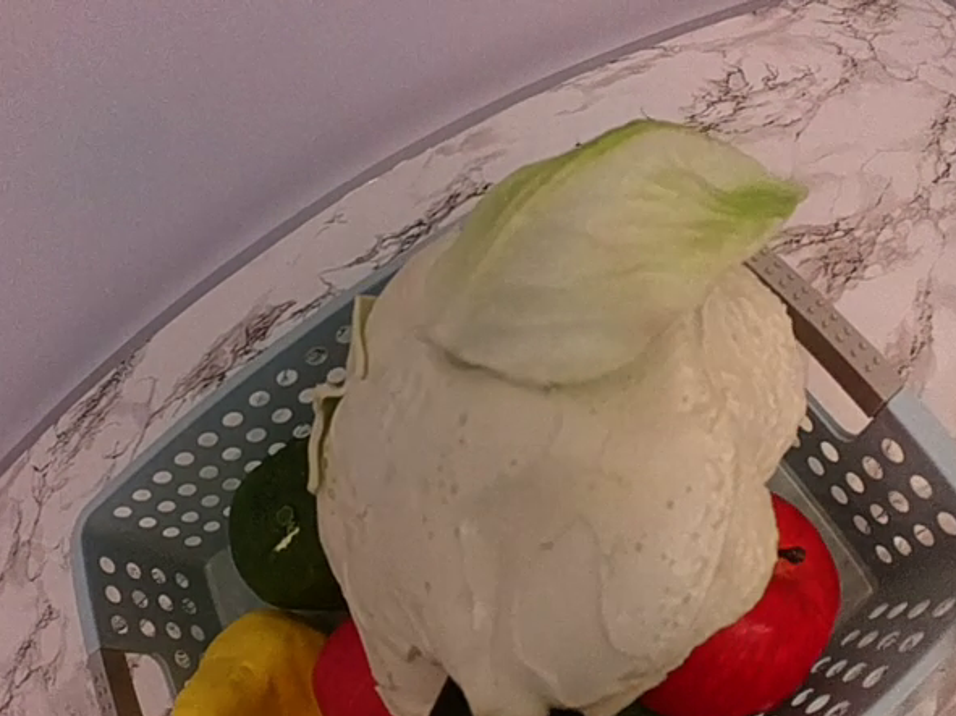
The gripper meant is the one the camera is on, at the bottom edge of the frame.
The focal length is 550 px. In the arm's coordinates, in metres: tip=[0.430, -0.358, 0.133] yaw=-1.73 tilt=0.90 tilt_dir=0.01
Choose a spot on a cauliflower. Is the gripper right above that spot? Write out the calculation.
Cauliflower: pixel (545, 487)
Spot straight below the gripper: (513, 683)
Offset right in the picture ≈ 0.013 m
Offset up in the picture ≈ 0.026 m
Picture right, in the arm's axes = (cos(yaw), sin(yaw)) = (cos(-1.73), sin(-1.73)) = (-0.159, -0.987)
Picture up, in the arm's axes = (-sin(yaw), cos(yaw)) = (0.987, -0.159)
Move = offset right * picture right + offset up * picture up = 0.013 * (-0.159, -0.987) + 0.026 * (0.987, -0.159) = (0.024, -0.017) m
Target = tip + move = (0.430, -0.358) + (0.024, -0.017) = (0.454, -0.375) m
Length of the move = sqrt(0.024^2 + (-0.017)^2) = 0.029 m
Lined up (within 0.02 m)? 0.029 >= 0.02, so no
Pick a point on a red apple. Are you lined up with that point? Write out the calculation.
Red apple: pixel (759, 639)
Spot straight below the gripper: (513, 683)
Offset right in the picture ≈ 0.054 m
Offset up in the picture ≈ 0.005 m
Picture right, in the arm's axes = (cos(yaw), sin(yaw)) = (cos(-1.73), sin(-1.73)) = (-0.159, -0.987)
Picture up, in the arm's axes = (-sin(yaw), cos(yaw)) = (0.987, -0.159)
Move = offset right * picture right + offset up * picture up = 0.054 * (-0.159, -0.987) + 0.005 * (0.987, -0.159) = (-0.004, -0.054) m
Target = tip + move = (0.430, -0.358) + (-0.004, -0.054) = (0.426, -0.412) m
Length of the move = sqrt((-0.004)^2 + (-0.054)^2) = 0.054 m
Lined up (within 0.02 m)? 0.054 >= 0.02, so no
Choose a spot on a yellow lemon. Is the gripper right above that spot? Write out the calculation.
Yellow lemon: pixel (249, 702)
Spot straight below the gripper: (513, 683)
Offset right in the picture ≈ -0.106 m
Offset up in the picture ≈ -0.017 m
Picture right, in the arm's axes = (cos(yaw), sin(yaw)) = (cos(-1.73), sin(-1.73)) = (-0.159, -0.987)
Picture up, in the arm's axes = (-sin(yaw), cos(yaw)) = (0.987, -0.159)
Move = offset right * picture right + offset up * picture up = -0.106 * (-0.159, -0.987) + (-0.017) * (0.987, -0.159) = (0.000, 0.107) m
Target = tip + move = (0.430, -0.358) + (0.000, 0.107) = (0.430, -0.251) m
Length of the move = sqrt(0.000^2 + 0.107^2) = 0.107 m
Lined up (within 0.02 m)? 0.107 >= 0.02, so no
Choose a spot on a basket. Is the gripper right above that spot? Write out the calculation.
Basket: pixel (935, 534)
Spot straight below the gripper: (513, 683)
Offset right in the picture ≈ 0.123 m
Offset up in the picture ≈ 0.026 m
Picture right, in the arm's axes = (cos(yaw), sin(yaw)) = (cos(-1.73), sin(-1.73)) = (-0.159, -0.987)
Picture up, in the arm's axes = (-sin(yaw), cos(yaw)) = (0.987, -0.159)
Move = offset right * picture right + offset up * picture up = 0.123 * (-0.159, -0.987) + 0.026 * (0.987, -0.159) = (0.006, -0.126) m
Target = tip + move = (0.430, -0.358) + (0.006, -0.126) = (0.436, -0.484) m
Length of the move = sqrt(0.006^2 + (-0.126)^2) = 0.126 m
Lined up (within 0.02 m)? 0.126 >= 0.02, so no
